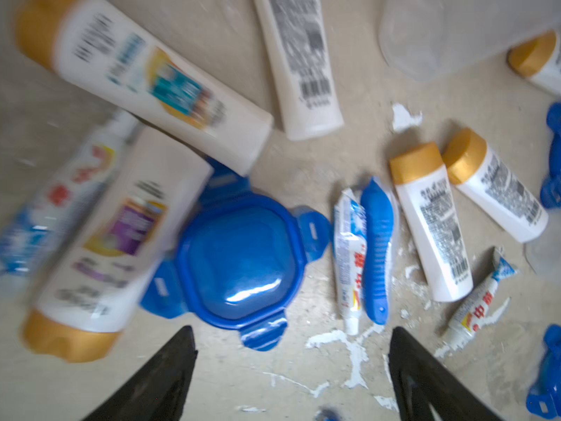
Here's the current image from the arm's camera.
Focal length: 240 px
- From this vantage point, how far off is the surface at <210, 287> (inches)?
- 6.2in
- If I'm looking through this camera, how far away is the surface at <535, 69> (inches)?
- 7.6in
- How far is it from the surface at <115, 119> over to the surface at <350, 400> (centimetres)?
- 25.6cm
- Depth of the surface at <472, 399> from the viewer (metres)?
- 0.060m
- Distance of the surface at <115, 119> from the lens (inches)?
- 5.2in
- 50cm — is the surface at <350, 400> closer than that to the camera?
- yes
